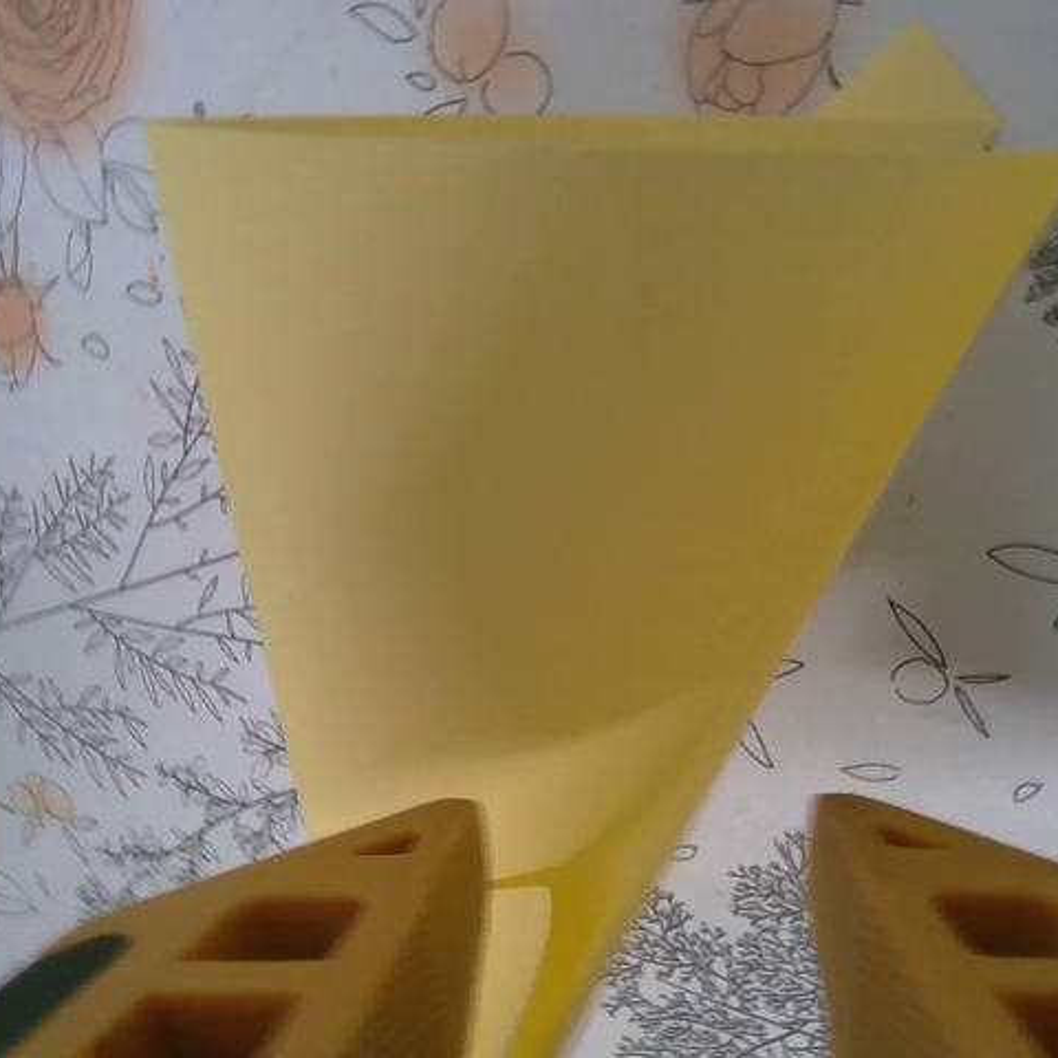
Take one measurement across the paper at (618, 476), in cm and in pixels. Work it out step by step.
True size ≈ 12.2 cm
Opposite edges: (618, 120), (618, 937)
Size in the image = 937 - 120 = 817 px
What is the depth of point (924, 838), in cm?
8.1
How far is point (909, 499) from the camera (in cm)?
10.7
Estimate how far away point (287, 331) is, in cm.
12.8
